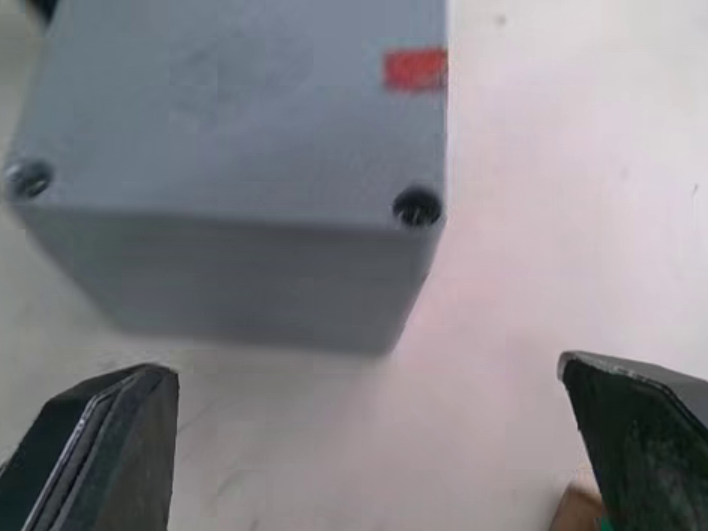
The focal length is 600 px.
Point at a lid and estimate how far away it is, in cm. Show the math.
Position in the image: (227, 95)
Edge pixels: (24, 110), (444, 110)
Size in the image = 444 - 24 = 420 px
Physical size ≈ 7.0 cm
Depth = focal length · physical size / size in the image = 600 · 7.0 / 420 = 10.0 cm
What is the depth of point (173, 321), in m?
0.14
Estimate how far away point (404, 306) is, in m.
0.12
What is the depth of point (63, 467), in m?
0.07
